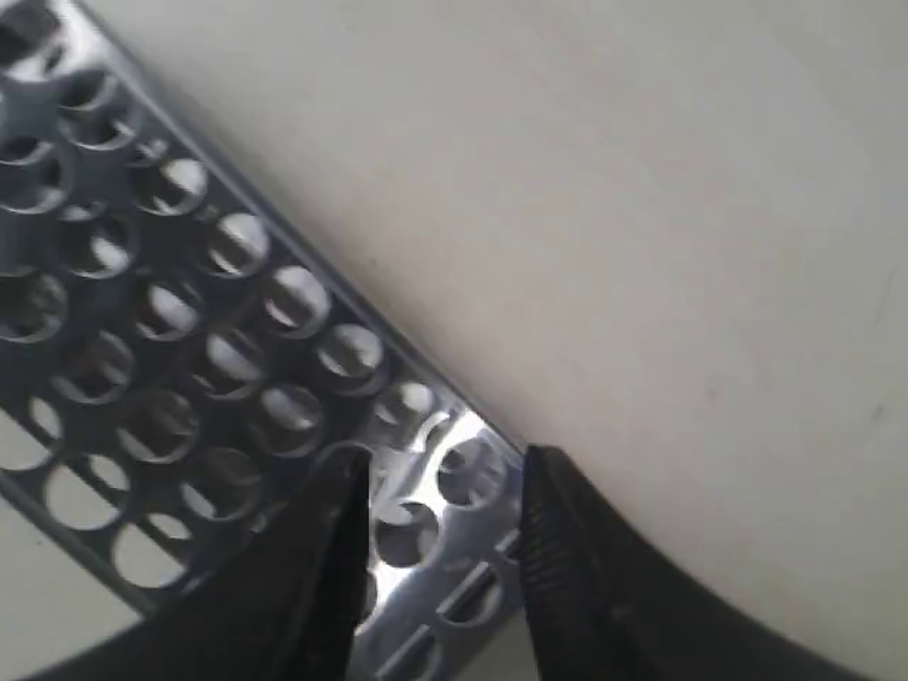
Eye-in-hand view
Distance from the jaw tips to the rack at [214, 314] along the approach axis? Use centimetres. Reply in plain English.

Only counting the approach direction, the rack at [214, 314] is forward of the fingertip plane by 9.2 centimetres.

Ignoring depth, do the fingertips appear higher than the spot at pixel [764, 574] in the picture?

Yes.

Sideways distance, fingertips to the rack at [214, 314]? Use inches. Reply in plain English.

Seen from the wrist camera, the rack at [214, 314] is offset from the fingertips by 2.7 inches left.

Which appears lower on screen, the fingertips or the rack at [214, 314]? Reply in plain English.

The fingertips are lower in the shot.

